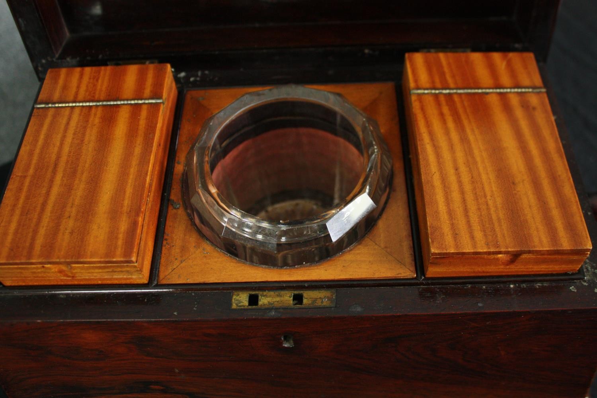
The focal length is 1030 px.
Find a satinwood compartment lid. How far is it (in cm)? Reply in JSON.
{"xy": [489, 167], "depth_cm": 54.5}
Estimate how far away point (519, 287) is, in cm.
52.9
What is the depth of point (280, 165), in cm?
63.3
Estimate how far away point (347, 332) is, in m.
0.534
